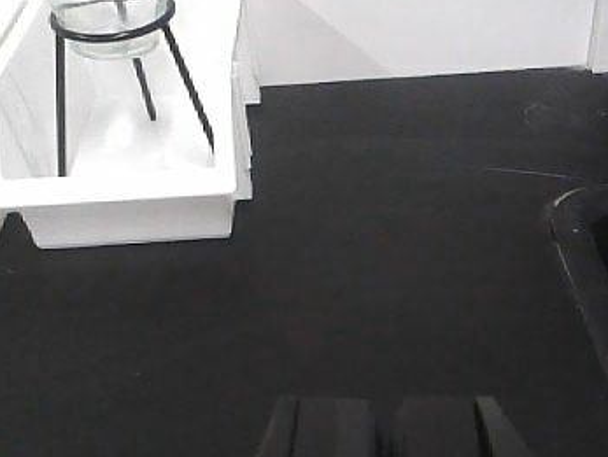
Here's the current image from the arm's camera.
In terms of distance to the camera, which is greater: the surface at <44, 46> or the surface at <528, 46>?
surface at <528, 46>
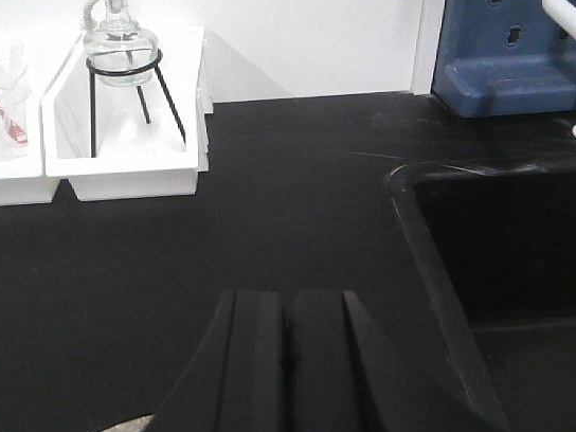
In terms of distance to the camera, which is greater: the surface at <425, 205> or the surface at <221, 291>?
surface at <425, 205>
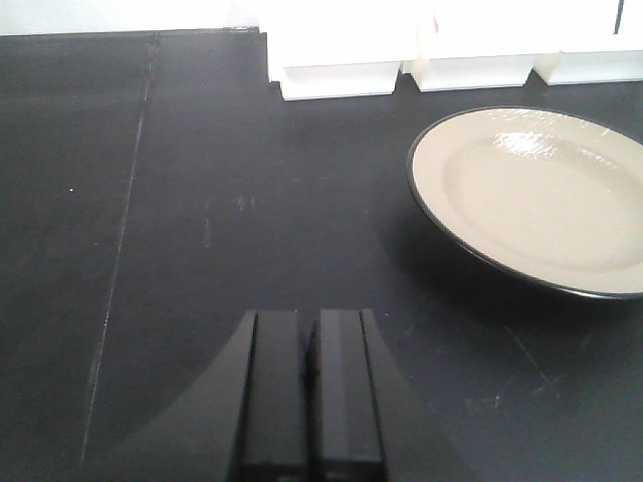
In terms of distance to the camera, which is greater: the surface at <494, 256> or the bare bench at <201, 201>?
bare bench at <201, 201>
